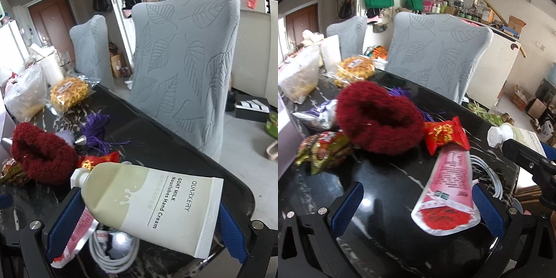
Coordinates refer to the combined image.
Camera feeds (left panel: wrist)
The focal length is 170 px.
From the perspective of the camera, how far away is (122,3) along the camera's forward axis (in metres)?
1.53

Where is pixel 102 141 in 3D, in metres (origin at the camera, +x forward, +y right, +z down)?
(0.264, -0.056, 0.004)

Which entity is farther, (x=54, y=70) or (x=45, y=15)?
(x=45, y=15)

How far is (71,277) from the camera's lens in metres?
0.13

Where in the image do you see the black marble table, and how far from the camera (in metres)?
(172, 156), 0.214 metres

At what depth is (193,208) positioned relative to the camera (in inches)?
3.53

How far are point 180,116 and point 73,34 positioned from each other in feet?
2.77

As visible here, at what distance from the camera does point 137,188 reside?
0.11 metres

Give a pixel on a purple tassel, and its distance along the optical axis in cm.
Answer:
(94, 123), 29.5 cm

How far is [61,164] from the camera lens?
19.5cm

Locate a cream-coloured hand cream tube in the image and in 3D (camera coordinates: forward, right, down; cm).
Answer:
[150,201], at (9.8, 0.7, 3.7)

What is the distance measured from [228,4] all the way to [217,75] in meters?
0.18

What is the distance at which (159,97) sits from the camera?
0.57 meters

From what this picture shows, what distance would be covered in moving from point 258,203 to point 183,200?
960 mm

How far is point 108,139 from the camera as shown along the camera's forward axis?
0.27 metres

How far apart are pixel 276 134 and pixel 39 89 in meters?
1.41

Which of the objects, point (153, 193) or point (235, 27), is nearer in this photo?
point (153, 193)

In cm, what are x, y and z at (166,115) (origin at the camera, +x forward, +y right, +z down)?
(55.2, 8.8, -7.9)

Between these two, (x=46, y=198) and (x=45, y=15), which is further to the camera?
(x=45, y=15)

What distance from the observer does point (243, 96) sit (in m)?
1.24
